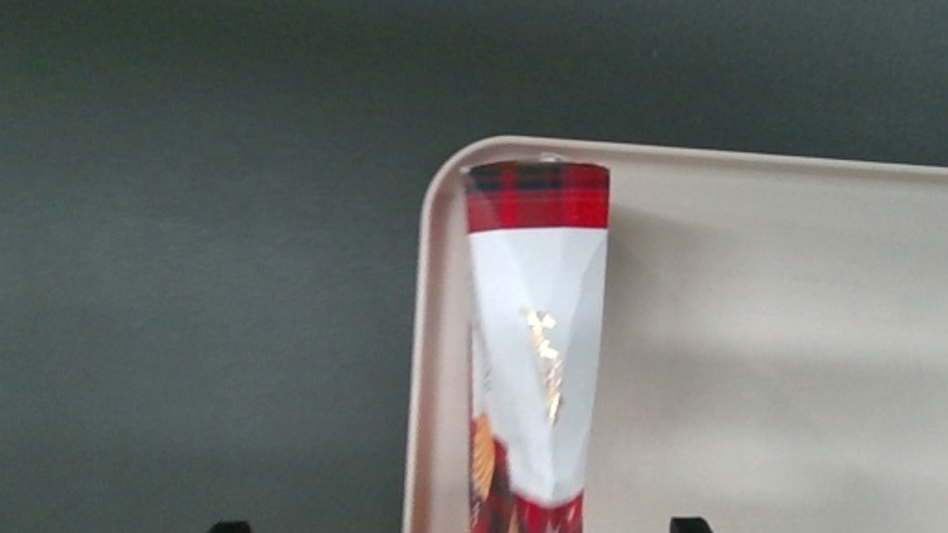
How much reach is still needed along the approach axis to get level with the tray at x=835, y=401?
13.1 cm
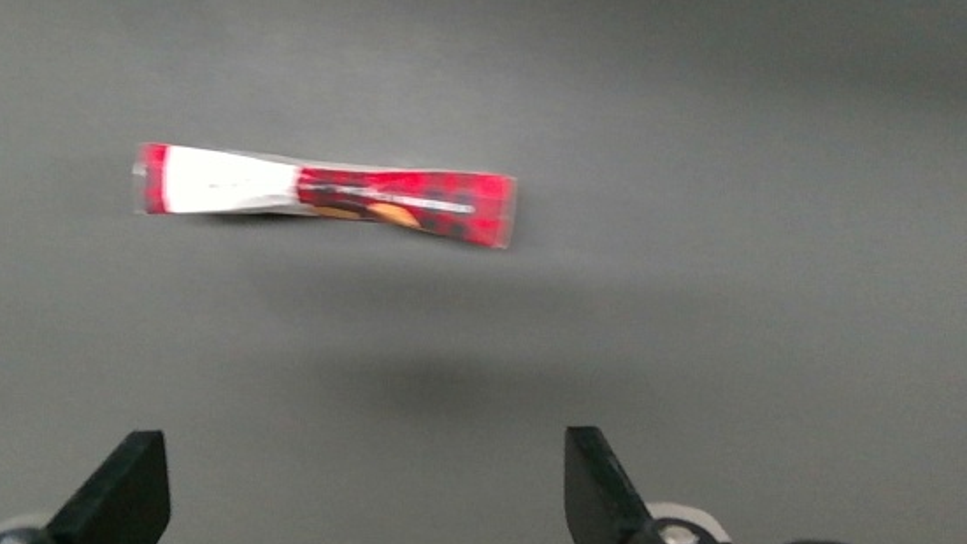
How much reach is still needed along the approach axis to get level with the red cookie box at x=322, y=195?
22.8 cm
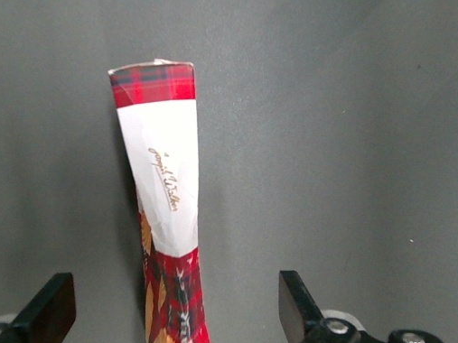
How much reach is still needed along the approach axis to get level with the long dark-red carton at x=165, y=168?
1.4 cm
